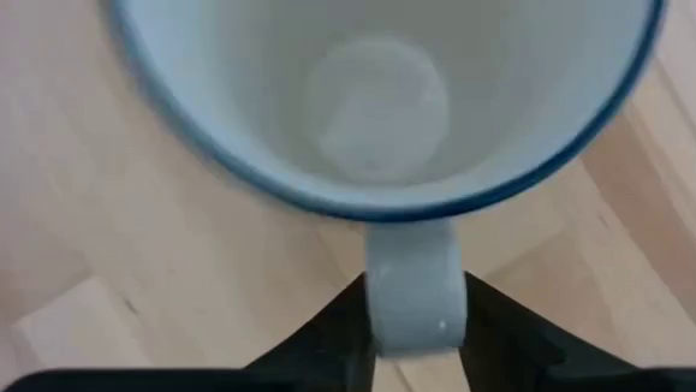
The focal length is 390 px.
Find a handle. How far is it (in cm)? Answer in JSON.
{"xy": [415, 278], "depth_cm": 8.8}
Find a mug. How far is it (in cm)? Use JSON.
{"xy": [391, 110], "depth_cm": 16.2}
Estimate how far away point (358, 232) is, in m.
0.167
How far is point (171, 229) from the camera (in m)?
0.166
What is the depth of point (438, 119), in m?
0.159
